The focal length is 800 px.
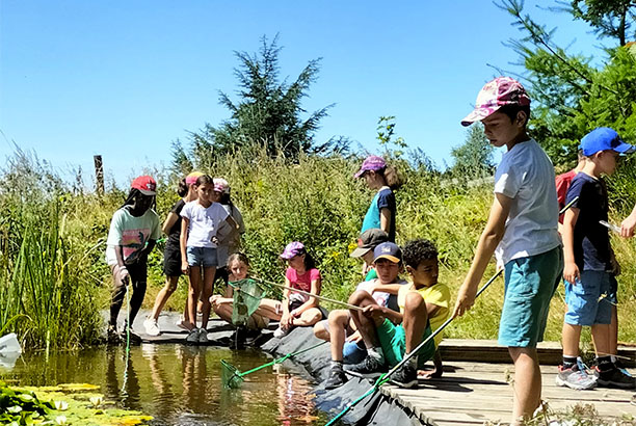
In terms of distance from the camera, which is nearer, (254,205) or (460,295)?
(460,295)

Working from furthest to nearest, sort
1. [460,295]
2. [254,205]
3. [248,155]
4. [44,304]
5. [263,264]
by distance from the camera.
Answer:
[248,155]
[254,205]
[263,264]
[44,304]
[460,295]

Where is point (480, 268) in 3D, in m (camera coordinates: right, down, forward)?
(0.62, 0.21, 3.08)

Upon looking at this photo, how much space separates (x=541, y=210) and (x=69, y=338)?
15.7 ft

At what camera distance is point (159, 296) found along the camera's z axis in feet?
25.3

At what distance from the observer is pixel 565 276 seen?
418 centimetres

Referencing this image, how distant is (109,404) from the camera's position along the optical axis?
4.72 m

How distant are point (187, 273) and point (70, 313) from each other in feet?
4.10

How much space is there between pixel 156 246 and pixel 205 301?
4174 millimetres

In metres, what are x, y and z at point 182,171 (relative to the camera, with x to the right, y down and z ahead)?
(-2.31, -0.70, 13.66)

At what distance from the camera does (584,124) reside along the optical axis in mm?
8477

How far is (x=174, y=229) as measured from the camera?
7898 millimetres

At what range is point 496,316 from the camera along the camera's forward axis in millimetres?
6727

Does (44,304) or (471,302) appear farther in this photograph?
(44,304)

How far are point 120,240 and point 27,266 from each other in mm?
1074

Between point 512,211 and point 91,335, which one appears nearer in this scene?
point 512,211

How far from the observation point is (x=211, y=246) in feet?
24.7

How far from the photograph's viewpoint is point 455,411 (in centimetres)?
368

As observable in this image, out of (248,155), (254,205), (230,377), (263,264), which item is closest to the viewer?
(230,377)

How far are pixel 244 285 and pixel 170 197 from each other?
6.80m

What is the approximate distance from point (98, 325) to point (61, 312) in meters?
0.50

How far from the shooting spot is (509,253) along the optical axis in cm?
316

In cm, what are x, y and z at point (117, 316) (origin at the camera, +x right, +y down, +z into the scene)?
(-202, 104, 811)
